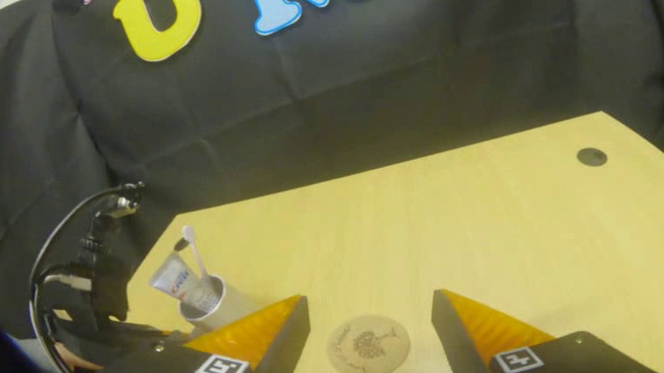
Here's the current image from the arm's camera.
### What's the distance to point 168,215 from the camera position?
0.931 metres

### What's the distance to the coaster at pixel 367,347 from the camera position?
0.239 metres

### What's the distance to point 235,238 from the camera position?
0.515 metres

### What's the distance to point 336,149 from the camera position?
0.630 metres

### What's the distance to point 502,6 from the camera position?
0.353 metres

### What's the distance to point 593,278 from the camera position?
0.183 metres

